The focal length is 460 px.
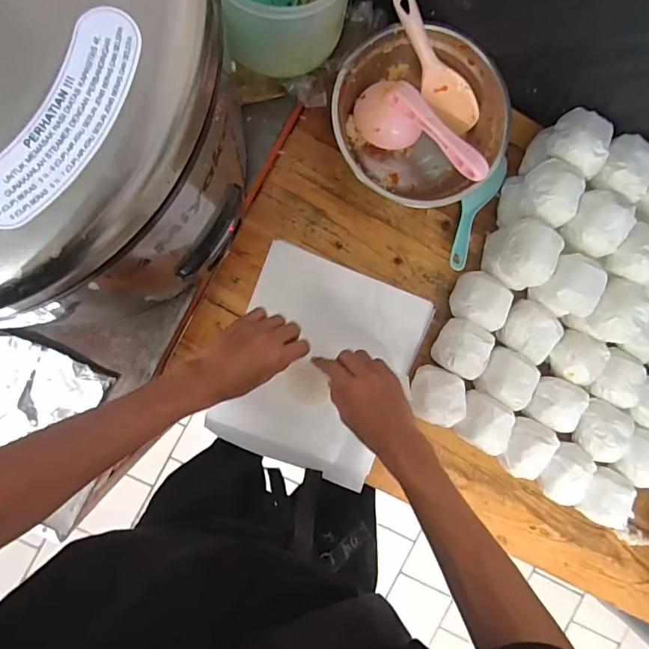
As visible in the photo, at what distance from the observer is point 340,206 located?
659 millimetres

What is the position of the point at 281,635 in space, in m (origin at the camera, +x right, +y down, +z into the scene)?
(-0.034, 0.242, 0.361)

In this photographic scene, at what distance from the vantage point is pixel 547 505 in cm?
70.7

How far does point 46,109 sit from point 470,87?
0.552 meters

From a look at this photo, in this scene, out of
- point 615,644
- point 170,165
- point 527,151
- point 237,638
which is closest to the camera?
point 170,165

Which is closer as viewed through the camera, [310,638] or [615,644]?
[310,638]

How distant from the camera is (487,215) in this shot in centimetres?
68.6

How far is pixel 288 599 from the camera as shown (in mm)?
397

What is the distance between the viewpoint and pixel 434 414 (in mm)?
635

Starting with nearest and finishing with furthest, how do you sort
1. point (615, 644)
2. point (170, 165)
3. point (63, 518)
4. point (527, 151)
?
1. point (170, 165)
2. point (63, 518)
3. point (527, 151)
4. point (615, 644)

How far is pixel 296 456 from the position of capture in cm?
67.2

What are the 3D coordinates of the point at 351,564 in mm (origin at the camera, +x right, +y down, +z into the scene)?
(33, 292, 566)

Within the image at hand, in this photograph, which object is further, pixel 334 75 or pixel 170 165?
pixel 334 75

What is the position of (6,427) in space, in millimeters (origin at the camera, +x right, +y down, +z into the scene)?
(-390, 126, 564)

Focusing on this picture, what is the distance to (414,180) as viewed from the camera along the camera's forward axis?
674 mm

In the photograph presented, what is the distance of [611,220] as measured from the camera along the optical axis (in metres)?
0.591

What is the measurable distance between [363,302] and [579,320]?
314 millimetres

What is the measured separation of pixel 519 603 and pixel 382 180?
1.679ft

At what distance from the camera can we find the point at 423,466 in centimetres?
48.8

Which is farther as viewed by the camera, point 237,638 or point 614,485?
point 614,485

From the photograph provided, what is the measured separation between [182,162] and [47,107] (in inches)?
2.81

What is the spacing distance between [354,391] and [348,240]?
0.235m

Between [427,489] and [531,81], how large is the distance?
54.6 cm
